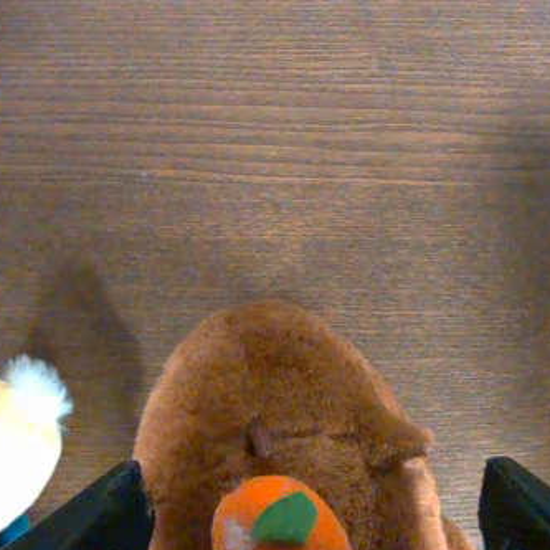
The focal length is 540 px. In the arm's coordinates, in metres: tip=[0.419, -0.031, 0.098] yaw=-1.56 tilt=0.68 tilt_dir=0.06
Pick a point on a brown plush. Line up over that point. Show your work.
Brown plush: at (273, 403)
Where the gripper would land: (314, 488)
Gap right in the picture ≈ -0.010 m
Gap up in the picture ≈ 0.016 m
Picture right, in the arm's axes = (cos(yaw), sin(yaw)) = (cos(-1.56), sin(-1.56)) = (0.011, -1.000)
Picture up, in the arm's axes = (-sin(yaw), cos(yaw)) = (1.000, 0.011)
Move = gap right × picture right + gap up × picture up = -0.010 × (0.011, -1.000) + 0.016 × (1.000, 0.011) = (0.016, 0.010) m
Goal = tip + move = (0.419, -0.031) + (0.016, 0.010) = (0.435, -0.021) m
Length of the move = √(0.016² + 0.010²) = 0.019 m
Lined up before the move (within 0.02 m)? 0.019 < 0.02, so yes
